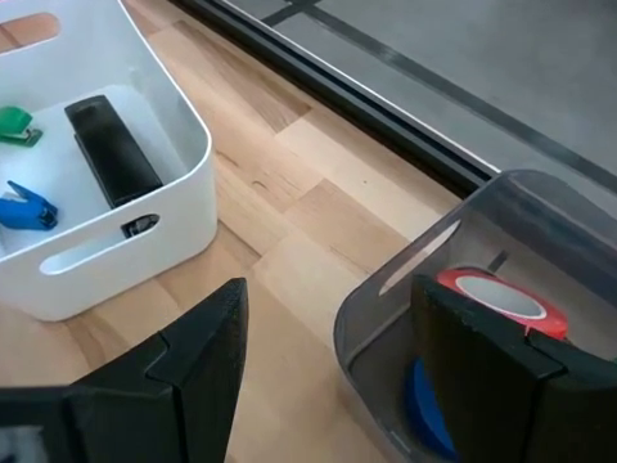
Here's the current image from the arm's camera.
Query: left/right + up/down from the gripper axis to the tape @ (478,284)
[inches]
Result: 3.2 in to the right, 1.7 in down
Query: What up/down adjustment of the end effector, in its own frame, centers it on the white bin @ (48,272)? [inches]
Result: 1.2 in down
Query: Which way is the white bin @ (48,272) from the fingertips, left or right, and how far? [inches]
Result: 5.0 in to the left
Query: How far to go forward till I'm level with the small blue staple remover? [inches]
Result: 5.8 in
